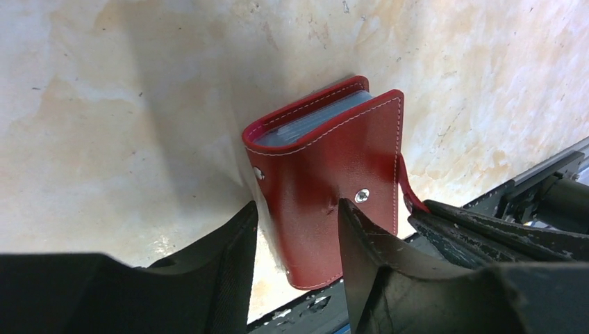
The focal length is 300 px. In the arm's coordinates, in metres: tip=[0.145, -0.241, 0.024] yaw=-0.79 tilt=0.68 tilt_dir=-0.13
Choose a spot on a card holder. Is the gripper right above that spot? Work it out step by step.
Card holder: pixel (324, 144)
Going straight down, the gripper lands at: (299, 206)
Error right in the picture ≈ 0.003 m
Error up in the picture ≈ 0.036 m
Picture right, in the arm's axes = (cos(yaw), sin(yaw)) = (cos(-0.79), sin(-0.79)) = (0.704, -0.710)
Picture up, in the arm's axes = (-sin(yaw), cos(yaw)) = (0.710, 0.704)
Move = error right × picture right + error up × picture up = 0.003 × (0.704, -0.710) + 0.036 × (0.710, 0.704) = (0.028, 0.023) m
Goal = tip + move = (0.145, -0.241) + (0.028, 0.023) = (0.173, -0.218) m
Distance to move = √(0.028² + 0.023²) = 0.036 m
Lined up (within 0.02 m)? 0.036 ≥ 0.02, so no
